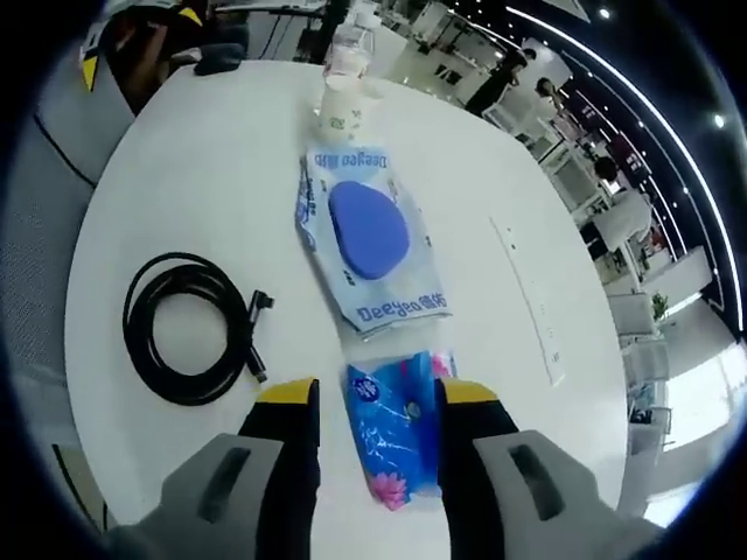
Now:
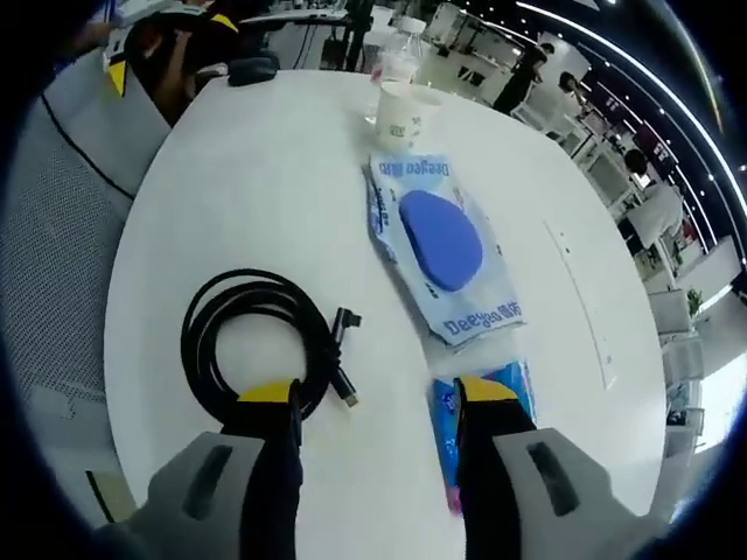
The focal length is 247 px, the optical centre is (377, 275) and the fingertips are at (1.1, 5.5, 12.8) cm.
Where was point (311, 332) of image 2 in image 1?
[232, 312]
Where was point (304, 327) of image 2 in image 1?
[226, 308]
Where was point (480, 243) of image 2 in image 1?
[408, 234]
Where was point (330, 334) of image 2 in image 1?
[247, 314]
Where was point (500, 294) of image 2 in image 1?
[424, 285]
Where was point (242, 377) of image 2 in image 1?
[175, 354]
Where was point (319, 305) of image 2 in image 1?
[239, 287]
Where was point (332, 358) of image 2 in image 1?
[246, 337]
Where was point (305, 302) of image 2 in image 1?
[228, 285]
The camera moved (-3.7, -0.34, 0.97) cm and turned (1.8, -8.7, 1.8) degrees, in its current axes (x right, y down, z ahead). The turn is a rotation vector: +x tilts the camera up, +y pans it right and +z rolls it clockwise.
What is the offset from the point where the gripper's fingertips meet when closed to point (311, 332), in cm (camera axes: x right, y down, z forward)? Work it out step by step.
Match in image 1: (232, 312)
Lens distortion: too large to triangulate
Depth by eye: about 15.8 cm
Right of the camera: about -4.4 cm
Down from the camera: about 3.8 cm
Offset = (right, down, depth) - fingertips = (-4.4, 3.8, 15.8) - (1.1, 5.5, 12.8) = (-5.5, -1.7, 3.0) cm
Between the fingers? no
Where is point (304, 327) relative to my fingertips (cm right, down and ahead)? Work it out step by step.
Match in image 1: (226, 308)
Lens distortion: too large to triangulate
Depth by eye: about 16.0 cm
Right of the camera: about -5.0 cm
Down from the camera: about 3.5 cm
Offset = (right, down, depth) - fingertips = (-5.0, 3.5, 16.0) - (1.1, 5.5, 12.8) = (-6.1, -2.0, 3.2) cm
Between the fingers? no
